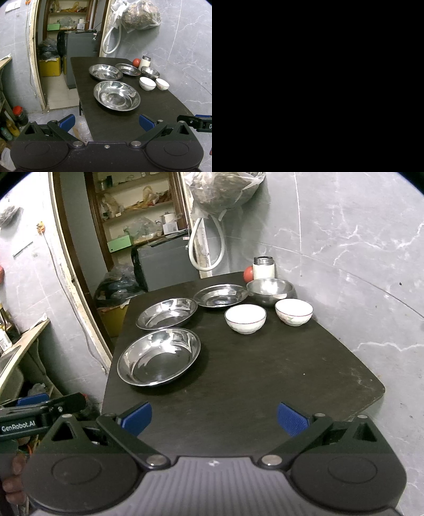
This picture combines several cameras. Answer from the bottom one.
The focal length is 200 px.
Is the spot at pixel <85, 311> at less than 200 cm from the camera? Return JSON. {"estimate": true}
